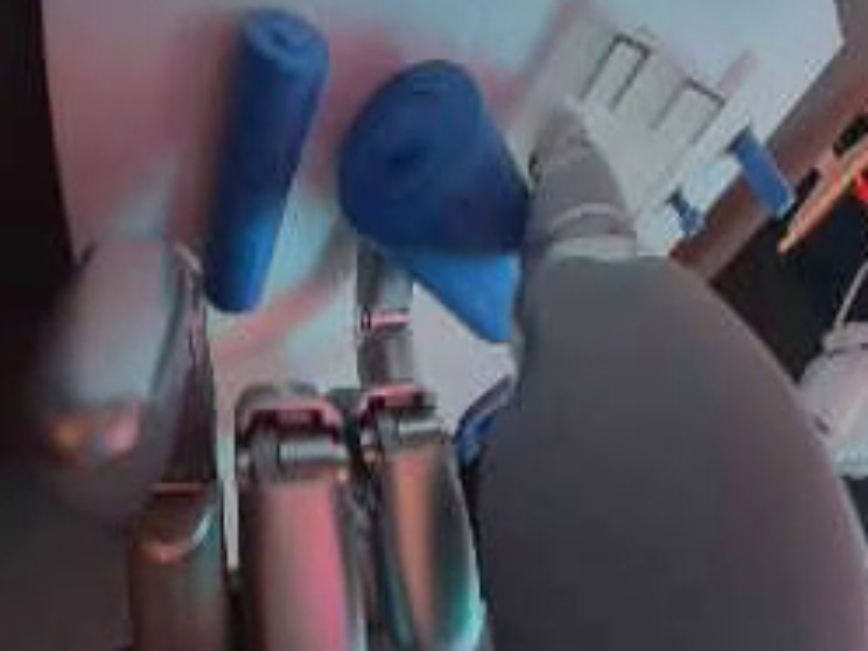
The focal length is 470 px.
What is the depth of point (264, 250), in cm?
9.0
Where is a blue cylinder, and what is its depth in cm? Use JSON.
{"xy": [278, 75], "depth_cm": 6.4}
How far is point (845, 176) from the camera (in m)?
1.27
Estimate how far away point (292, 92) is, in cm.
6.7
